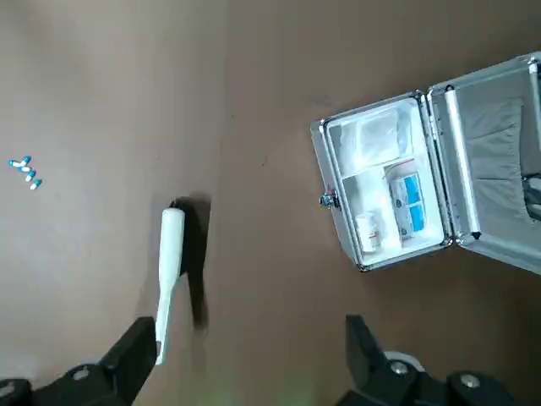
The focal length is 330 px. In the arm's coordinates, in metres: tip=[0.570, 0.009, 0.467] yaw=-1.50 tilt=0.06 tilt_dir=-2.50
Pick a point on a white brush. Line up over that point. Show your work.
White brush: at (172, 237)
Going straight down, the gripper lands at: (259, 192)
Offset right in the image ≈ -0.152 m
Offset up in the image ≈ -0.067 m
Image right, in the arm's axes = (cos(yaw), sin(yaw)) = (cos(-1.50), sin(-1.50)) = (0.071, -0.997)
Image up, in the arm's axes = (-sin(yaw), cos(yaw)) = (0.997, 0.071)
Move = offset right × image right + offset up × image up = -0.152 × (0.071, -0.997) + (-0.067) × (0.997, 0.071) = (-0.078, 0.147) m
Goal = tip + move = (0.570, 0.009) + (-0.078, 0.147) = (0.492, 0.156) m
Distance to move = √((-0.078)² + 0.147²) = 0.166 m
Lined up before the move (within 0.02 m)? 0.166 ≥ 0.02, so no
